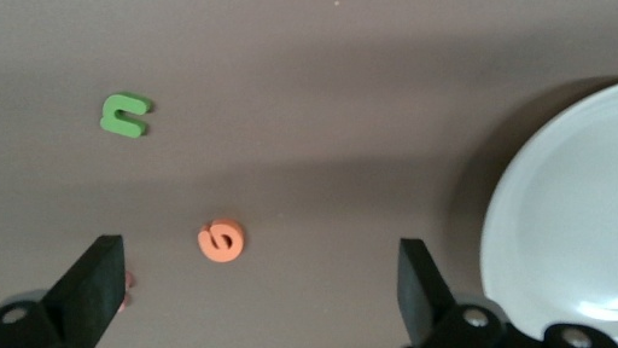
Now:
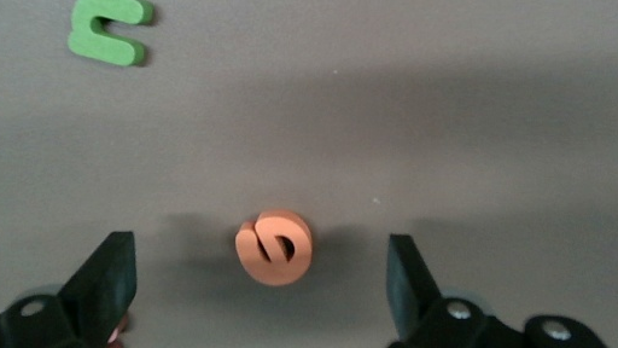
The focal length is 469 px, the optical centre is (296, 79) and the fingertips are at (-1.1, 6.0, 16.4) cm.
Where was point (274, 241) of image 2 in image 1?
[221, 238]
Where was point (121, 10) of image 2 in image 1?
[133, 107]
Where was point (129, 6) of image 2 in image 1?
[138, 105]
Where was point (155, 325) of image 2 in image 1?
[149, 283]
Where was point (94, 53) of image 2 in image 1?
[116, 130]
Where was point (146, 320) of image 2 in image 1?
[144, 281]
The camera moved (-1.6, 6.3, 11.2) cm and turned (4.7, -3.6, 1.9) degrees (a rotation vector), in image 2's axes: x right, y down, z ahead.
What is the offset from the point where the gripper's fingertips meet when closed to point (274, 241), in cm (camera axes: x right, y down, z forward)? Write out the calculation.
In image 1: (221, 238)
Lens distortion: small
With the camera's turn undone = (221, 238) rotated by (-4.7, 3.6, -1.9) degrees = (255, 283)
Shift in y = 283 - 241 = 42 px
Pixels from centre = 283 - 79 = 204 px
Depth = (focal length · move down - pixels from centre · move ahead) / shift = (469 · 6.3 - 204 · 11.2) / 42 = (2954.7 - 2284.8) / 42 = 669.9 / 42 = 15.9 cm
Right of the camera = (x - centre x) · depth / focal length = (274 - 296) · 15.9 / 469 = -0.7 cm
Down from the camera = (y - centre y) · depth / focal length = (241 - 79) · 15.9 / 469 = 5.5 cm
From the fingertips = (right, down, depth) - fingertips = (-0.7, 5.5, 15.9) - (-1.1, 6.0, 16.4) = (0.4, -0.5, -0.5) cm
Would closing now pinch that exact spot? yes
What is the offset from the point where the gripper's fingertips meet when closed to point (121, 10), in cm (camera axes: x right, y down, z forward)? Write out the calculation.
In image 1: (133, 107)
Lens distortion: small
With the camera's turn undone = (133, 107) rotated by (-4.7, 3.6, -1.9) degrees = (166, 150)
Shift in y = 150 - 10 = 140 px
Pixels from centre = 150 - 79 = 71 px
Depth = (focal length · move down - pixels from centre · move ahead) / shift = (469 · 6.3 - 71 · 11.2) / 140 = (2954.7 - 795.2) / 140 = 2159.5 / 140 = 15.4 cm
Right of the camera = (x - centre x) · depth / focal length = (121 - 296) · 15.4 / 469 = -5.7 cm
Down from the camera = (y - centre y) · depth / focal length = (10 - 79) · 15.4 / 469 = -2.3 cm
From the fingertips = (right, down, depth) - fingertips = (-5.7, -2.3, 15.4) - (-1.1, 6.0, 16.4) = (-4.6, -8.3, -1.0) cm
Would closing now pinch that exact spot? no
